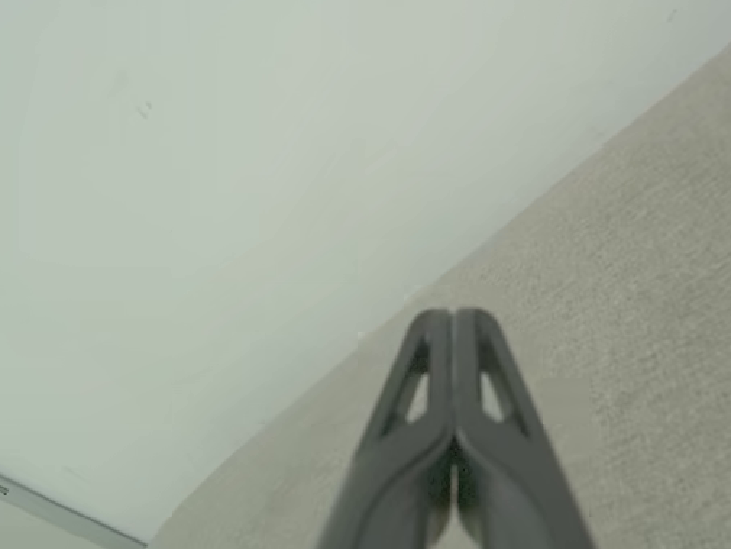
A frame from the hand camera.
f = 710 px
So how far is pixel (201, 65) from pixel (291, 302)?
Options: 0.069 meters | 0.266 meters | 0.523 meters | 0.135 meters
0.266 meters
Am I right that pixel (640, 264) is closer to the camera than pixel (303, 344), or not?
Options: No | Yes
Yes
Pixel (668, 296) closer than pixel (201, 65)?
Options: No | Yes
Yes
